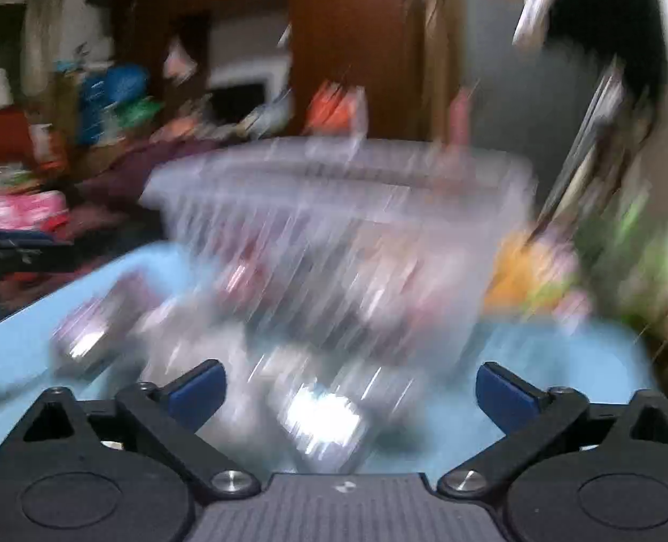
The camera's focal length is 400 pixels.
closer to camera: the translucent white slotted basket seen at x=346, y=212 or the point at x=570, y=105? the translucent white slotted basket seen at x=346, y=212
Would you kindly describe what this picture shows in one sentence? A blurry view over a dark two-fingered gripper shows a translucent white basket with items inside, shiny packet-like items in front of it on a light blue surface, and a cluttered room behind.
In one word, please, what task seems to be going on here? Sorting
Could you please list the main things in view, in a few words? Slotted basket, shiny packets, blue surface, gripper fingers
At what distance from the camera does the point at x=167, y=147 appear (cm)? 106.8 centimetres
